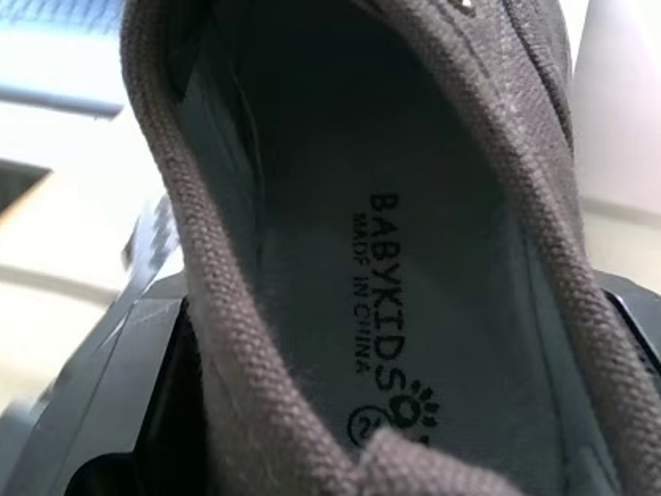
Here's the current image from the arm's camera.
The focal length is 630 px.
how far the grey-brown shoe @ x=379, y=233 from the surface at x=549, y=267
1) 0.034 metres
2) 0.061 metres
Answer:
1)
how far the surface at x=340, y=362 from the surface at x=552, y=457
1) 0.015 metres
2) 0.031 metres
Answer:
2)
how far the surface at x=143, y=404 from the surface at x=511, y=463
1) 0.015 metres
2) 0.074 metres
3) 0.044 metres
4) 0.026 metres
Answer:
3)
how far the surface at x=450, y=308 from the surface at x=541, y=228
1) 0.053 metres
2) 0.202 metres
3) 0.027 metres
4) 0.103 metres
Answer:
3)
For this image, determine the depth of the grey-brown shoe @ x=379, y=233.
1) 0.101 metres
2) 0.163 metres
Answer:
1)
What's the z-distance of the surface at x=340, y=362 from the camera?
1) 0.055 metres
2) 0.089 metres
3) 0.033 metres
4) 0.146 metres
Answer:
2)
